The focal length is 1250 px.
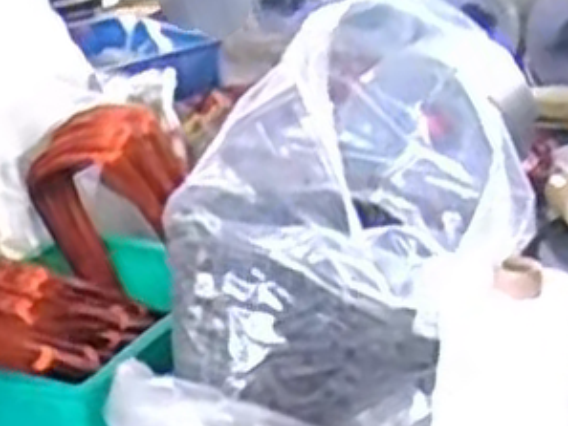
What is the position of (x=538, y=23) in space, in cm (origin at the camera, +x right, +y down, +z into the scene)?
(36.9, -27.4, 181.8)

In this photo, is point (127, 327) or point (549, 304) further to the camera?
point (127, 327)

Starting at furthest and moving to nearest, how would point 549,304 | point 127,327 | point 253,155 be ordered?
point 127,327 > point 253,155 > point 549,304

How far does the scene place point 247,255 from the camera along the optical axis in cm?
80.4

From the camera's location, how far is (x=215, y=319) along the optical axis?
0.805 m

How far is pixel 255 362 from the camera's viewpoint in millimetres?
790

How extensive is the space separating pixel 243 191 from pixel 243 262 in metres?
0.053

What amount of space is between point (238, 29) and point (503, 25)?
0.419 metres

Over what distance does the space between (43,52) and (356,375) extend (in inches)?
24.02

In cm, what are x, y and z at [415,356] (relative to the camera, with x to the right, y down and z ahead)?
(8.7, 9.5, 82.2)

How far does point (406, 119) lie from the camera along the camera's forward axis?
90.1cm

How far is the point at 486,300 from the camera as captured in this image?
746 millimetres

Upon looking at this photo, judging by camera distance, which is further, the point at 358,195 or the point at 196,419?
the point at 358,195

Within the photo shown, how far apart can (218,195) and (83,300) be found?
5.24 inches

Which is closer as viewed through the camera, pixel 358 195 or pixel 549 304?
pixel 549 304

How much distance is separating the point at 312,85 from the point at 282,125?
2.97 inches

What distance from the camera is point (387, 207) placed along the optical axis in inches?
36.08

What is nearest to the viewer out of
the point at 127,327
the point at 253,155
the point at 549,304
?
the point at 549,304

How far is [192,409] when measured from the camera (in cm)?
74.7

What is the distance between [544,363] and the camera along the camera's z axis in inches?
29.36

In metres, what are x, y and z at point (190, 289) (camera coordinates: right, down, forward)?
(-0.061, 0.050, 0.826)

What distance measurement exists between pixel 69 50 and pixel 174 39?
1.520 ft

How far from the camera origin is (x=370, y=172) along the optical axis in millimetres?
917
